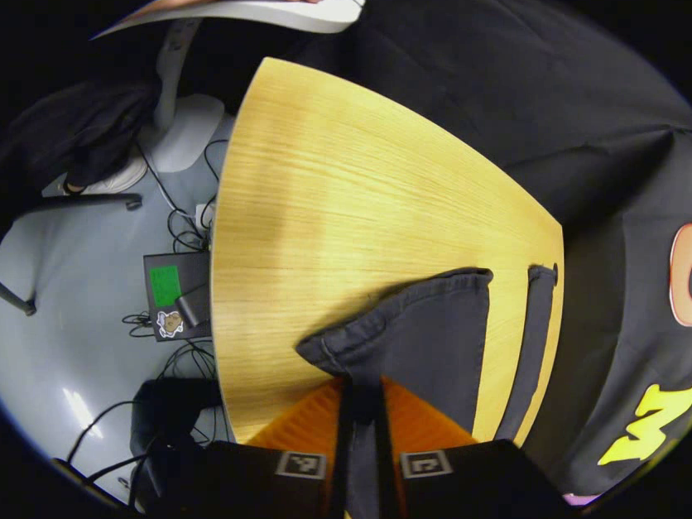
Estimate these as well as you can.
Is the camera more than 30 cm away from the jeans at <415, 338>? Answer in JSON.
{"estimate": false}
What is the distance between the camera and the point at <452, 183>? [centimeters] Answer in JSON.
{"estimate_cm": 19.2}
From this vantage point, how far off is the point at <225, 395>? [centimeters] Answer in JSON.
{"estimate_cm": 9.9}
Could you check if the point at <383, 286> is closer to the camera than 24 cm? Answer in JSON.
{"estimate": true}
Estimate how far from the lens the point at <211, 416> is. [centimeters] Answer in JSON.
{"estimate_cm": 63.1}
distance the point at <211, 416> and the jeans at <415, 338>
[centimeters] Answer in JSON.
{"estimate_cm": 84.9}
